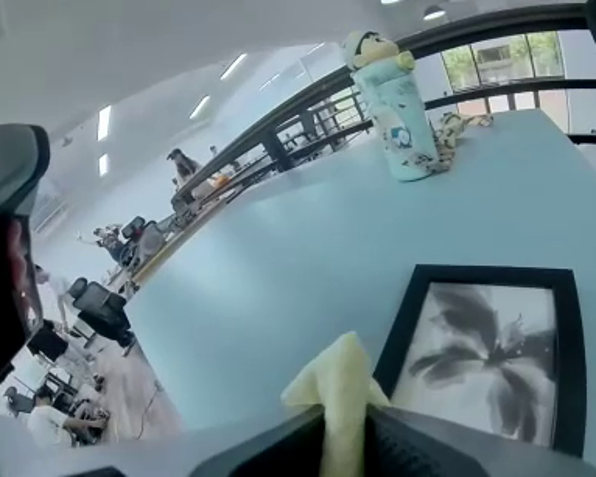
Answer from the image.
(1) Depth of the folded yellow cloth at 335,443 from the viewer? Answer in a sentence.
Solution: In camera coordinates, the folded yellow cloth at 335,443 has a depth of 2.8 in.
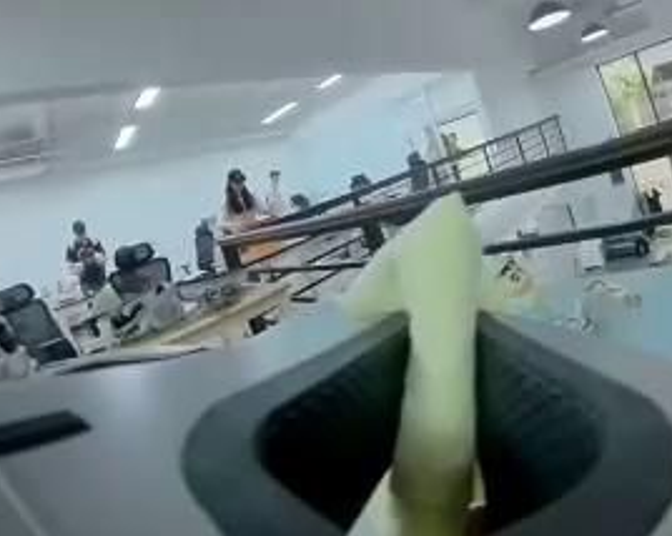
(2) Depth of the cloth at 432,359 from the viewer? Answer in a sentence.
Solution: In camera coordinates, the cloth at 432,359 has a depth of 4.1 in.
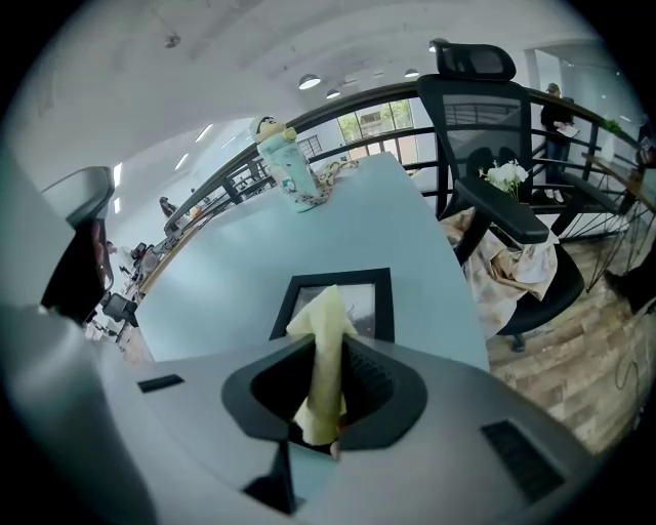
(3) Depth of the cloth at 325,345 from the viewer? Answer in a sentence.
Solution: In camera coordinates, the cloth at 325,345 has a depth of 3.4 in.
